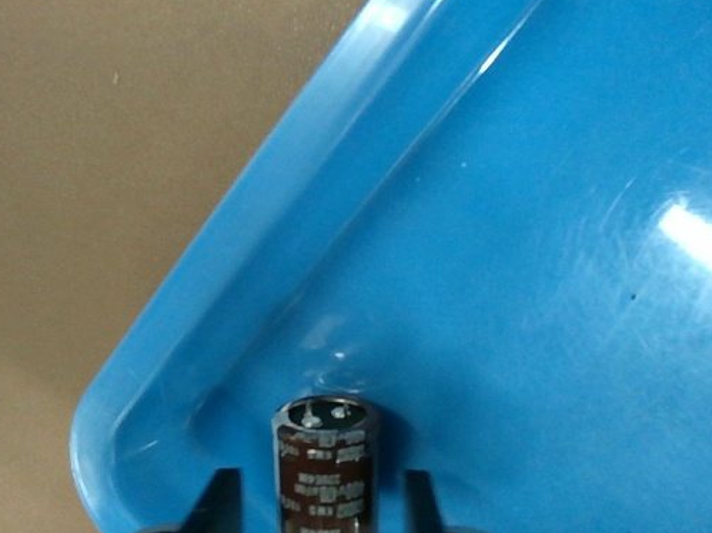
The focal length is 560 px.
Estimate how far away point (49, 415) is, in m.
0.20
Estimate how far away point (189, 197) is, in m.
0.17
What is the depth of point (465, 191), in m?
0.14
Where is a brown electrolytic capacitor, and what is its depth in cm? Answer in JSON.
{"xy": [327, 509], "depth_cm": 14.3}
